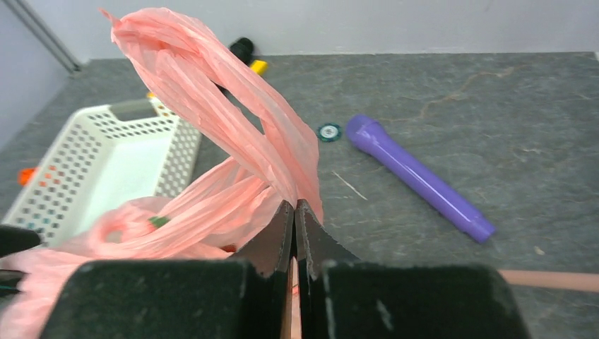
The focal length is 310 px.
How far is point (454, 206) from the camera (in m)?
0.36
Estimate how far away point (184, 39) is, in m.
0.12
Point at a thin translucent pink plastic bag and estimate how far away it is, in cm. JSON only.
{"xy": [155, 49], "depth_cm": 11.8}
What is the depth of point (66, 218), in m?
0.47
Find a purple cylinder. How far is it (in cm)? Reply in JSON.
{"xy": [369, 137], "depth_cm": 42.7}
